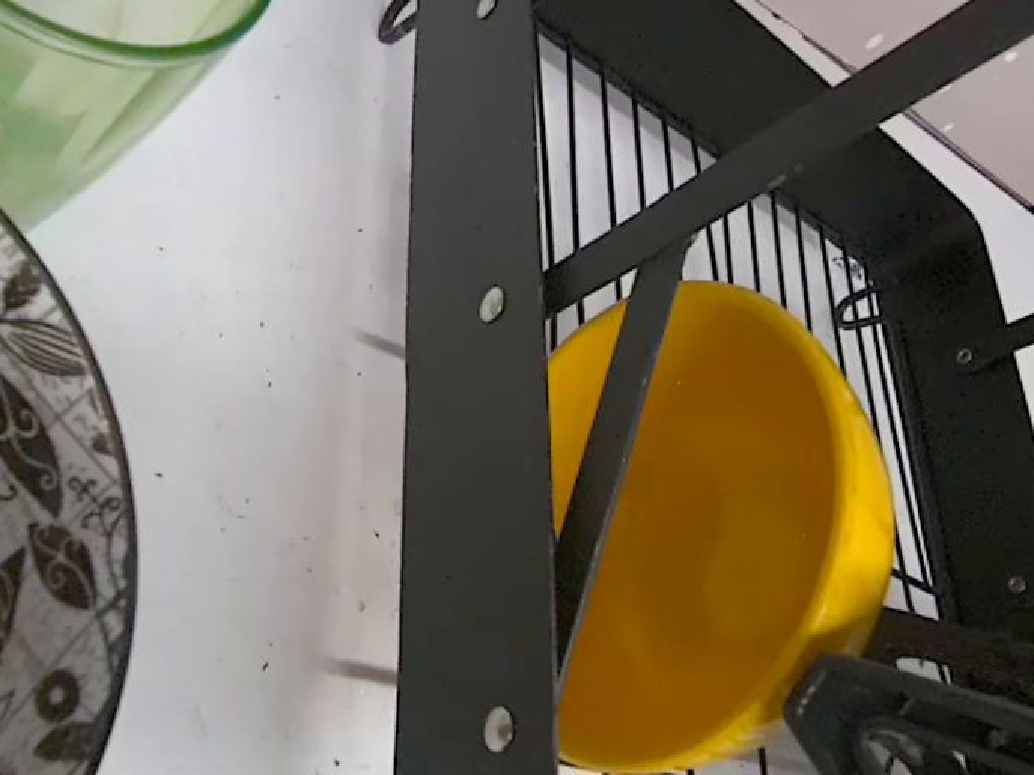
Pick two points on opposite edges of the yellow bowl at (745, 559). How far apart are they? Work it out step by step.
Real size ~ 8.9 cm
Edge pixels: (686, 766), (812, 337)
Size in the image = sqrt((812 - 686)**2 + (766 - 337)**2) = 447 px
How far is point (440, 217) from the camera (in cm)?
27.3
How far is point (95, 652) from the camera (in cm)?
13.9
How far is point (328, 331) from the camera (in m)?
0.29
